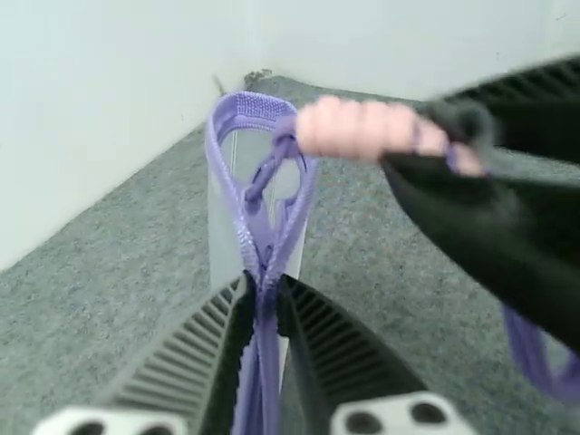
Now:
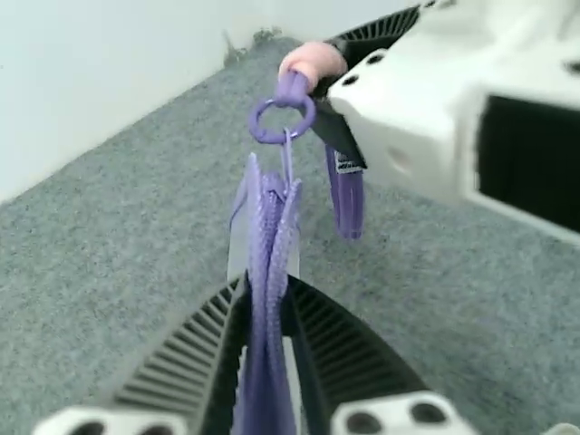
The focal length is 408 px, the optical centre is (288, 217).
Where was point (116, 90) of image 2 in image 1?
[110, 144]
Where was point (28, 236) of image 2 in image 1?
[27, 302]
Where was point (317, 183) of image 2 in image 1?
[321, 214]
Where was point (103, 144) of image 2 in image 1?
[102, 200]
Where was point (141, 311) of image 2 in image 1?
hidden
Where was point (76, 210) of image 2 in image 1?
[75, 270]
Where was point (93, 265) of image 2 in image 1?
[94, 326]
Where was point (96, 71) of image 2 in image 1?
[88, 128]
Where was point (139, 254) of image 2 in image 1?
[141, 310]
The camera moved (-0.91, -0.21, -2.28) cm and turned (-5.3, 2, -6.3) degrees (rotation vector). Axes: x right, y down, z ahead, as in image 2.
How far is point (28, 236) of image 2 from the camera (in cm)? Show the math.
Same point in image 1: (27, 302)
Lens distortion: small
Without the rotation = (27, 302) rotated by (5.3, -2, 6.3) degrees = (4, 235)
Parallax in x = 4 - 28 = -24 px
Pixels from centre = 4 - 288 = -284 px
Depth = (focal length * move right - pixels from centre * move ahead) / parallax = (408 * (-0.91) - (-284) * (-2.28)) / (-24) = (-371.28 - 647.52) / (-24) = -1018.8 / (-24) = 42.4 cm
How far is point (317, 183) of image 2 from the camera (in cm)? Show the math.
Same point in image 1: (321, 214)
Lens distortion: small
Without the rotation = (321, 214) rotated by (5.3, -2, 6.3) degrees = (309, 179)
Parallax in x = 309 - 317 = -8 px, too small to triangulate
Estimated depth ~ 46.3 cm
